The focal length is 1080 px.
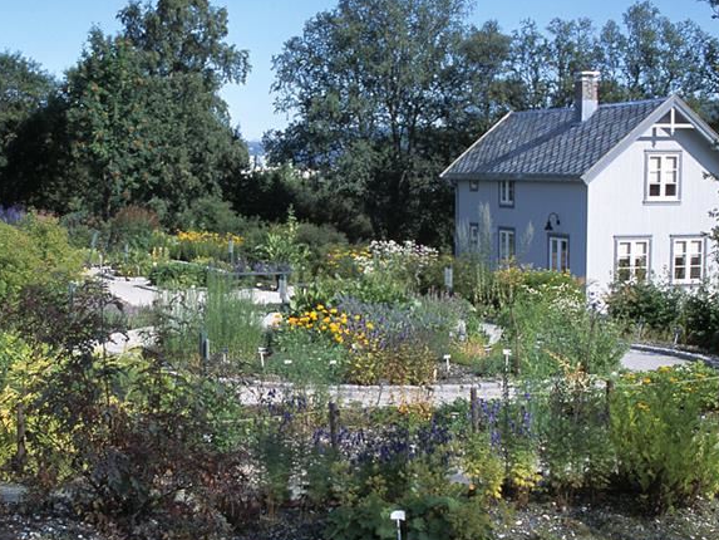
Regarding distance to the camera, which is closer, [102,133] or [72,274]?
[72,274]

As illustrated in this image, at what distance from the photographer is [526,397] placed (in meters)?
8.08

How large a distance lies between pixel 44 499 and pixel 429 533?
7.24ft

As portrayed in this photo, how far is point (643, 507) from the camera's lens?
277 inches

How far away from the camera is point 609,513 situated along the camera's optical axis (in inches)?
276

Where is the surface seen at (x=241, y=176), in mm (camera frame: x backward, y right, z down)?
(-41276, -4544, -3602)

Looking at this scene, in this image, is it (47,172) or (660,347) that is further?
(47,172)

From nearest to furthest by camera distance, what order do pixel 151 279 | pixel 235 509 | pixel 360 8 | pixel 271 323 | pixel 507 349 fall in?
pixel 235 509
pixel 507 349
pixel 271 323
pixel 151 279
pixel 360 8

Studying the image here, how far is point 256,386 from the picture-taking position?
36.5ft

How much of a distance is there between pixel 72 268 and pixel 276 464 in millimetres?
11313

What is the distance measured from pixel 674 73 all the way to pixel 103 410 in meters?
44.8

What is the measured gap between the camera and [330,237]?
1127 inches

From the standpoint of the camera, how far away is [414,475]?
6.39 metres

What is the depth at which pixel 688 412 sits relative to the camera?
7155 mm

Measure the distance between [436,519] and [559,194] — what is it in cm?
2476

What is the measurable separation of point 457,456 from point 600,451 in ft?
3.01

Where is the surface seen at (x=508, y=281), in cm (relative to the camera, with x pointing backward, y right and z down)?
(-1954, 269, 21)

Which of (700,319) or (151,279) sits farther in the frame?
(151,279)

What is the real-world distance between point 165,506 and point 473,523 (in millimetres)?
1730

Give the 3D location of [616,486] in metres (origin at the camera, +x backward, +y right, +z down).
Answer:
(-7.35, 1.73, 1.46)

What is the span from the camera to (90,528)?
233 inches

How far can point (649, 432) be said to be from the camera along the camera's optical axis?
7037 millimetres

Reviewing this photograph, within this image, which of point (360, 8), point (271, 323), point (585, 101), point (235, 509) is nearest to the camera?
point (235, 509)
